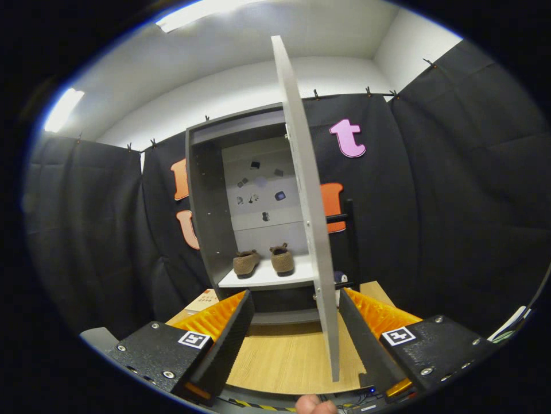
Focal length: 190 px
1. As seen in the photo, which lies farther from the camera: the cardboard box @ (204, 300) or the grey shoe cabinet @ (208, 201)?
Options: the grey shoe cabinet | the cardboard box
the cardboard box
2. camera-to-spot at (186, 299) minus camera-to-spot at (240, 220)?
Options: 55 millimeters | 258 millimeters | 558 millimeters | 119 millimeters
258 millimeters
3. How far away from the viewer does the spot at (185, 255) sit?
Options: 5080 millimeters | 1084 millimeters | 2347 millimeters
1084 millimeters
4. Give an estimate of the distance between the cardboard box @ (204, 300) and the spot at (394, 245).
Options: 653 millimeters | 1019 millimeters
1019 millimeters
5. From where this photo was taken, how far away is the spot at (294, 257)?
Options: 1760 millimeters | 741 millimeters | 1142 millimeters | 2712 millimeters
741 millimeters
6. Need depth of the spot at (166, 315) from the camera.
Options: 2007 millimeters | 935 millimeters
935 millimeters
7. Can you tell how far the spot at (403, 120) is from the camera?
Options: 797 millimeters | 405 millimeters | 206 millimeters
797 millimeters
